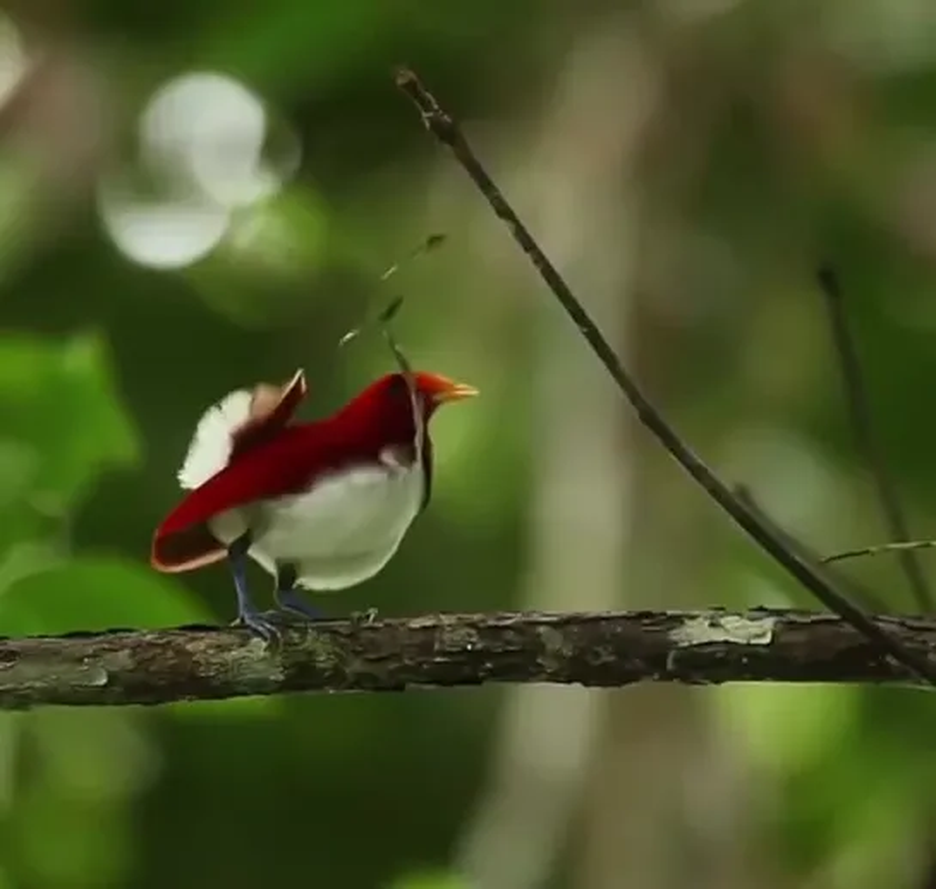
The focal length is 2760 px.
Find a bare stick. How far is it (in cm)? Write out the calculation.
Location: (869, 438)
Edge pixels: (821, 270), (924, 610)
Span in the image = sqrt((924 - 821)^2 + (610 - 270)^2) = 355 px
Physical span ≈ 17.0 cm
Depth = focal length * physical span / span in the image = 2760 * 17.0 / 355 = 132.2 cm
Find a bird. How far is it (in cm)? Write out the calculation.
Location: (304, 489)
Edge pixels: (157, 568), (476, 393)
Span in the image = sqrt((476 - 157)^2 + (568 - 393)^2) = 364 px
Physical span ≈ 16.5 cm
Depth = focal length * physical span / span in the image = 2760 * 16.5 / 364 = 125.1 cm
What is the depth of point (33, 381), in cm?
148.7
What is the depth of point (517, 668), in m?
1.227
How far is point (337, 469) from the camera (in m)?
1.249
